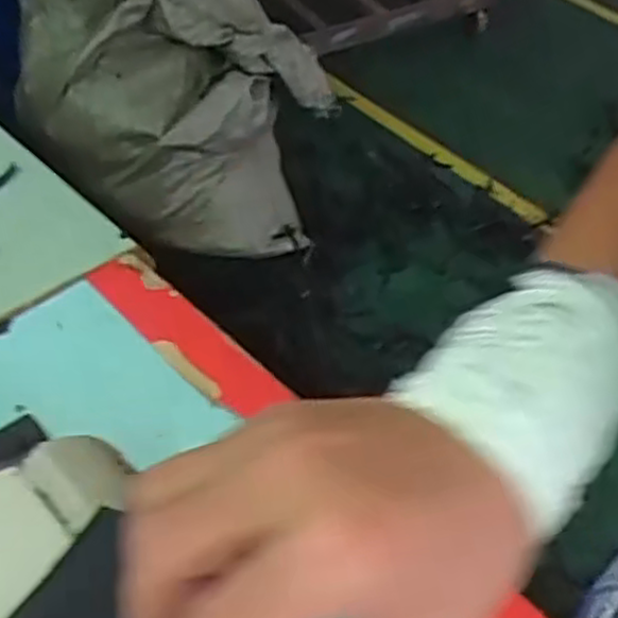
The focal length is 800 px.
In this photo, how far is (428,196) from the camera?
1858 millimetres

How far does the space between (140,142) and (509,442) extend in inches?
55.17

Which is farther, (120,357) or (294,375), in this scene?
(294,375)

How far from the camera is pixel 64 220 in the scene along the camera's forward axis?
2.070 ft

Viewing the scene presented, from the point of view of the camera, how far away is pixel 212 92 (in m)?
1.575

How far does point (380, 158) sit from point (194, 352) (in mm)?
1370

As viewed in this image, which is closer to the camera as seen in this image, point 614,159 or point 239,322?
point 614,159

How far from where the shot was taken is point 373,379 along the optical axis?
58.15 inches

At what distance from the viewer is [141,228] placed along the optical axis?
5.269 feet

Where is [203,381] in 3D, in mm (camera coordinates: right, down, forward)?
(-71, 49, 532)

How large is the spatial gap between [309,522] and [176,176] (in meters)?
1.454

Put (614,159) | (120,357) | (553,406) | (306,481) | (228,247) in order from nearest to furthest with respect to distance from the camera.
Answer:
1. (306,481)
2. (553,406)
3. (614,159)
4. (120,357)
5. (228,247)

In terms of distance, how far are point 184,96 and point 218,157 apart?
135mm

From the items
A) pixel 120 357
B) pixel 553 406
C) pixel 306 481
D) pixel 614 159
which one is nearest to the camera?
pixel 306 481

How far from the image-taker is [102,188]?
1534 millimetres

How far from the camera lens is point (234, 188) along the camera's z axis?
5.377 feet

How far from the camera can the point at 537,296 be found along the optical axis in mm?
264

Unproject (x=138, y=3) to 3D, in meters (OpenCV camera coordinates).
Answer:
(-0.316, -0.566, 1.481)

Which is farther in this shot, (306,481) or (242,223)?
(242,223)

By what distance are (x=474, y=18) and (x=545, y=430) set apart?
2.387 metres

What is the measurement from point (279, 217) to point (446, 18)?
1.021 meters

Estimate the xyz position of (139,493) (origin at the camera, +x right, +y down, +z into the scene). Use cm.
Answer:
(-4.8, 5.2, 22.4)

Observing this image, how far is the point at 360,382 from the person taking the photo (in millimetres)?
1484
